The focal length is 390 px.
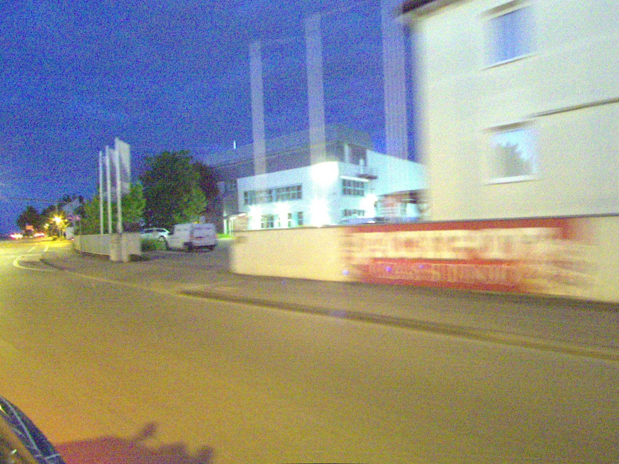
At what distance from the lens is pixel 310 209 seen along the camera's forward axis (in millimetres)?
48114

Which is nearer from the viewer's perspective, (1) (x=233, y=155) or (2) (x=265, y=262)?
(2) (x=265, y=262)

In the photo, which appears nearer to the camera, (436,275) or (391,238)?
(436,275)

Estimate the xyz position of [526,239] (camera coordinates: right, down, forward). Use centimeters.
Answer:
(412, 14, 716)

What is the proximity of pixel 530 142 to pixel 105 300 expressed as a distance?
1165cm

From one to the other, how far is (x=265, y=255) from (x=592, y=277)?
8.36m

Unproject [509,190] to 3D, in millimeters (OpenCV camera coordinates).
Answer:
(5063, -1036, 9530)

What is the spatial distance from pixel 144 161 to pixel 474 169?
50.9 m

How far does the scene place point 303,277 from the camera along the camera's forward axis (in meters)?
11.0

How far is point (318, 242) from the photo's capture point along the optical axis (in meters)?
10.6

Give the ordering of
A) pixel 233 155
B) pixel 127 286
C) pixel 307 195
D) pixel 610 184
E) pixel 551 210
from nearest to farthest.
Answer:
1. pixel 610 184
2. pixel 551 210
3. pixel 127 286
4. pixel 307 195
5. pixel 233 155

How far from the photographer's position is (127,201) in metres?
29.2

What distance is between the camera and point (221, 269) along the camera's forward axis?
50.5 ft

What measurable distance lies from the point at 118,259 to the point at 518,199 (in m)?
20.0

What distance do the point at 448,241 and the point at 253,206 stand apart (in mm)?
49489

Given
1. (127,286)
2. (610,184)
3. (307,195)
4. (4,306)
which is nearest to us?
(610,184)

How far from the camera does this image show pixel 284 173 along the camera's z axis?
50.7 m

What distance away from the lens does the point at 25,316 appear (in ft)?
27.5

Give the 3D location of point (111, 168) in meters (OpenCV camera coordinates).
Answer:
(-12.68, -3.98, 25.37)

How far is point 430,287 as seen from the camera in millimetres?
8456

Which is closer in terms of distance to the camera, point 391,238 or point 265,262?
point 391,238

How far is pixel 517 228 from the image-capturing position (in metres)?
7.25

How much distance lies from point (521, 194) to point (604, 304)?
143 inches
